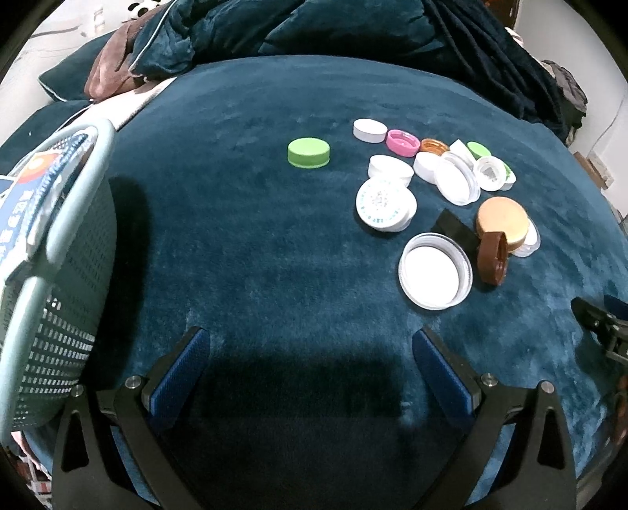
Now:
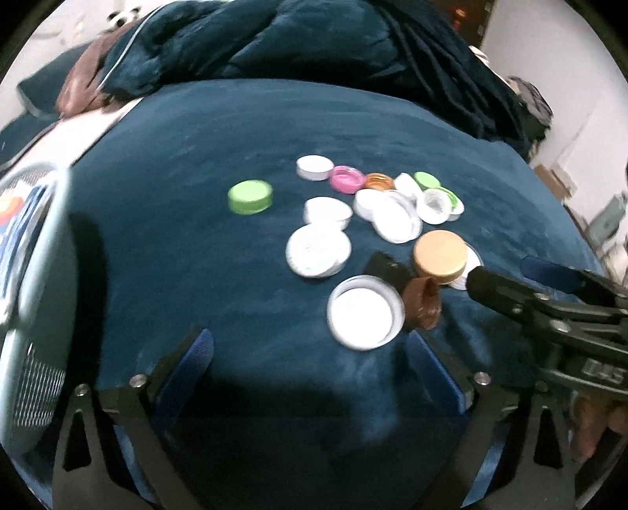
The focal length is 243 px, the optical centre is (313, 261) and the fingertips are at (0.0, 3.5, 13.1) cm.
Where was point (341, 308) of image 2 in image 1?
[410, 265]
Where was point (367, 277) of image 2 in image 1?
[436, 235]
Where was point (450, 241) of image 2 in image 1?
[512, 209]
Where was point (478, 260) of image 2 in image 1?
[535, 231]
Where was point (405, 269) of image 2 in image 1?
[470, 231]
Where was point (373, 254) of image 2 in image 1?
[441, 212]
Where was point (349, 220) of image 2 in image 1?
[411, 180]
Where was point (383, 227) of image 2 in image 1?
[444, 188]
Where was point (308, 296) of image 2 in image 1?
[377, 251]
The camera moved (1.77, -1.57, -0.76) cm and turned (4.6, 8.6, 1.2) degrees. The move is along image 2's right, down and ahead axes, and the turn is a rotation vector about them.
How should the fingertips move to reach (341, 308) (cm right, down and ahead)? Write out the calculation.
Same point in image 1: (410, 265)
Lens distortion: too large to triangulate
Depth by eye ≈ 13.0 cm
Right of the camera = (x - centre x) × depth / focal length = (341 - 313) × 13.0 / 243 = 1.5 cm
Down from the camera = (y - centre y) × depth / focal length = (308 - 261) × 13.0 / 243 = 2.5 cm
Offset = (right, down, depth) - fingertips = (1.5, 2.5, 13.0) - (0.0, 3.5, 13.1) = (1.5, -1.0, -0.1) cm
Would the fingertips close on that exact spot? yes
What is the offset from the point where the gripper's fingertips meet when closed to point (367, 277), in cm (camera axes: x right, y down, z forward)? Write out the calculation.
Same point in image 1: (436, 235)
Lens distortion: too large to triangulate
Depth by eye ≈ 13.8 cm
Right of the camera = (x - centre x) × depth / focal length = (367 - 313) × 13.8 / 243 = 3.1 cm
Down from the camera = (y - centre y) × depth / focal length = (277 - 261) × 13.8 / 243 = 0.9 cm
Offset = (right, down, depth) - fingertips = (3.1, 0.9, 13.8) - (0.0, 3.5, 13.1) = (3.1, -2.6, 0.7) cm
Would the fingertips close on that exact spot? no
